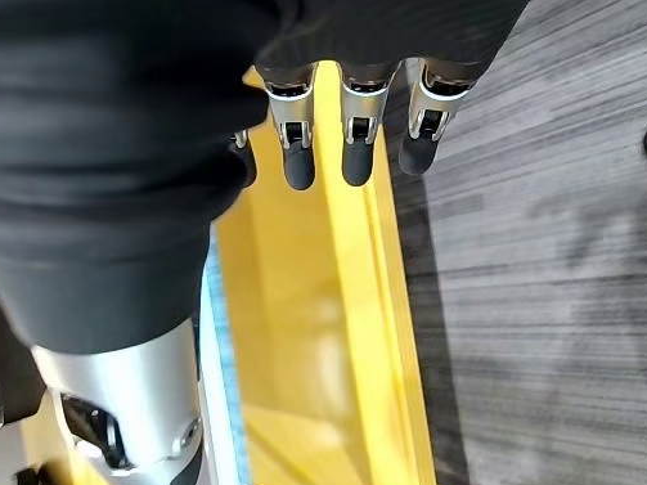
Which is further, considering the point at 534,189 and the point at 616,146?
the point at 534,189

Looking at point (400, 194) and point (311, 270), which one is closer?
point (311, 270)

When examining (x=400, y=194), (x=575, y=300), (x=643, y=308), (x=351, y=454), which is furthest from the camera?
(x=400, y=194)

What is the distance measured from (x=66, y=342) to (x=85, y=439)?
0.023 meters

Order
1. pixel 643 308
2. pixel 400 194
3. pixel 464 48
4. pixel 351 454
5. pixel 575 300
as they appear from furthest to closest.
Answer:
pixel 400 194, pixel 351 454, pixel 575 300, pixel 643 308, pixel 464 48

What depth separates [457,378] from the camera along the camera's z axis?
734mm

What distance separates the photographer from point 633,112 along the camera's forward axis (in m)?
0.517

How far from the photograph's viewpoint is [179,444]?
0.084 meters

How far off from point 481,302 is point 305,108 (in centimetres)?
62.1

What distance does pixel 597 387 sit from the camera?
575 mm

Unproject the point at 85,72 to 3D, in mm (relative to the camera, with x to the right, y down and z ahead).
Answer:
(-26, -18, 45)

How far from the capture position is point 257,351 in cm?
86.5

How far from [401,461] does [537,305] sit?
31.4cm

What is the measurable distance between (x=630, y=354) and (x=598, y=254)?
14.3cm

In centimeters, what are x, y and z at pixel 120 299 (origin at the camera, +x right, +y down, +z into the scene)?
(-3.2, 0.9, 6.5)

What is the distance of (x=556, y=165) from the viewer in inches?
23.12

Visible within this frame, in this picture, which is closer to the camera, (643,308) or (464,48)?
(464,48)

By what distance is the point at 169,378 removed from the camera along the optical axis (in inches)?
3.03

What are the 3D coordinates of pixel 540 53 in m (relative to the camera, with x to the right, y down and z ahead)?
(0.320, -0.278, 0.589)

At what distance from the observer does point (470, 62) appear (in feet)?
0.321

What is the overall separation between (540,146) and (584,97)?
0.268 feet

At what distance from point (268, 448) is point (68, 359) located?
2.991 feet

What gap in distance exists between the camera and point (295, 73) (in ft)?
0.429
